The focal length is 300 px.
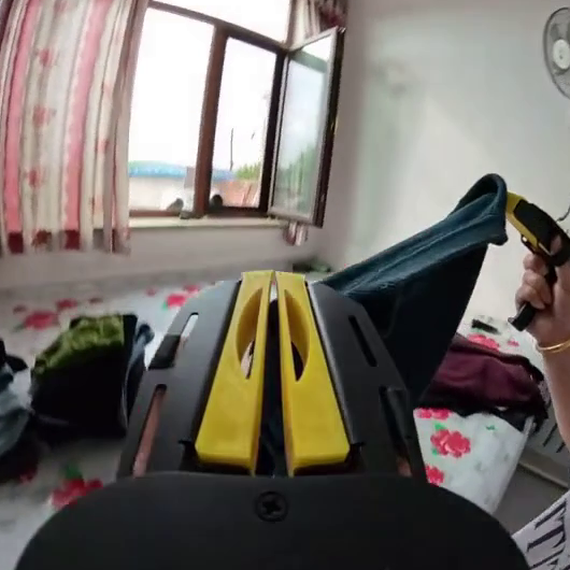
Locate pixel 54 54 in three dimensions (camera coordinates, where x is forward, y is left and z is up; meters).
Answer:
(1.084, 1.317, 1.300)

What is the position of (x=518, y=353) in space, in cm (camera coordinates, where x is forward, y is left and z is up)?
(124.9, -119.0, -35.9)

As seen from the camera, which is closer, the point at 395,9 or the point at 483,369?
the point at 483,369

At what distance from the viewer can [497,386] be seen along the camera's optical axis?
938 millimetres

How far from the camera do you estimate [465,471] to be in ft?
2.290

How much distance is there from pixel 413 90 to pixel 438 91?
0.615 ft

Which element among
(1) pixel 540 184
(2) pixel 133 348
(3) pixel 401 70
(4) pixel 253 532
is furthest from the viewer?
(3) pixel 401 70

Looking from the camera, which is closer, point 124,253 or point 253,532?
point 253,532

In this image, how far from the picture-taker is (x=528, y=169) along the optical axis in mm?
1306

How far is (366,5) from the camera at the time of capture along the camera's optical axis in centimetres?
180.9

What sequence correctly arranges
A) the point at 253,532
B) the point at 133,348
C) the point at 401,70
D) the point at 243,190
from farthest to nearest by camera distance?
1. the point at 243,190
2. the point at 401,70
3. the point at 133,348
4. the point at 253,532

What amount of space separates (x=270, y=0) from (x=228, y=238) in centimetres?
203.6

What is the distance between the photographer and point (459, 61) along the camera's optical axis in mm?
1438

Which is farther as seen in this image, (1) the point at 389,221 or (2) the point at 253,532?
(1) the point at 389,221

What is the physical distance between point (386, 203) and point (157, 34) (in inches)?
80.06

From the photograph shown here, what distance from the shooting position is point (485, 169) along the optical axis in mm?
1493

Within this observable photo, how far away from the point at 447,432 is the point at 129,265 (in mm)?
1861

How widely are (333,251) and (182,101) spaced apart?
1645 millimetres

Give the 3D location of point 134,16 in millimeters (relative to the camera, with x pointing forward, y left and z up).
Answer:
(1271, 934, 1664)

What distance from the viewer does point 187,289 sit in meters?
1.726

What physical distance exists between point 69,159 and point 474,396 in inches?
89.80

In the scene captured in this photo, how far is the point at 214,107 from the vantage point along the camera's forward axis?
6.574ft

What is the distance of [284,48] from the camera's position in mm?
2070
